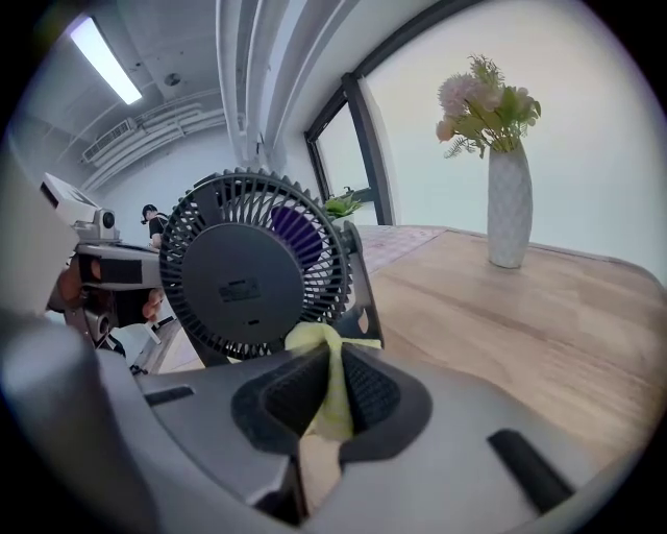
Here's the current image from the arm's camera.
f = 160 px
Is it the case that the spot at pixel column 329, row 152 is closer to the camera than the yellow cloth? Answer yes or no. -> No.
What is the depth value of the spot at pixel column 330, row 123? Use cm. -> It's roughly 114.7 cm from the lens.
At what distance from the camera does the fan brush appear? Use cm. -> I don't see the fan brush anywhere in the frame.
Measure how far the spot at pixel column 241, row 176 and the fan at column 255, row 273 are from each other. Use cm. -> Around 5.6 cm.
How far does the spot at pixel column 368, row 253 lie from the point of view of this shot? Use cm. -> Estimated at 39.3 cm.
